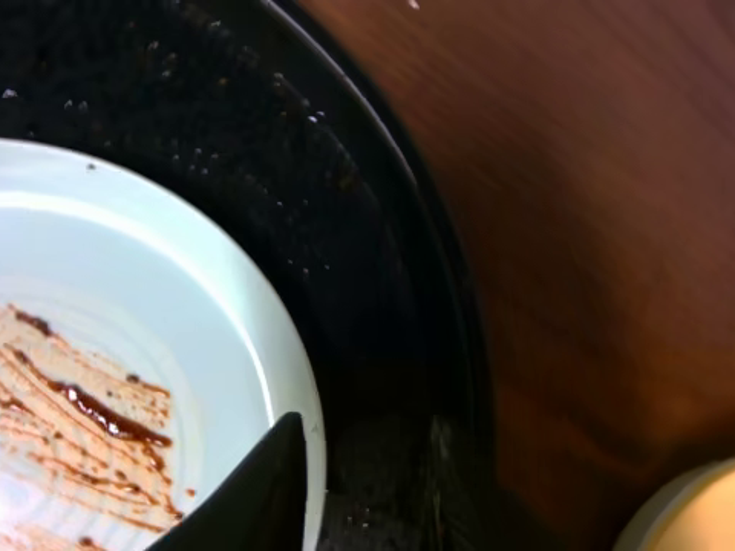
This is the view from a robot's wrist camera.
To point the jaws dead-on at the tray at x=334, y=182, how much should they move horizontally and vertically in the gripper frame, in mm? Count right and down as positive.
[-11, -25]

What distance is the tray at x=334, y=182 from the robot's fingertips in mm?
114

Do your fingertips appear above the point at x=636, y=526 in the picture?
yes

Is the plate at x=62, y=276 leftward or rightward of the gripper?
left

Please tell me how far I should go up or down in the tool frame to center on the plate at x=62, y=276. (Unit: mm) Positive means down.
-9

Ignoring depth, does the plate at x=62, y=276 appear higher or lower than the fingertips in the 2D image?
higher

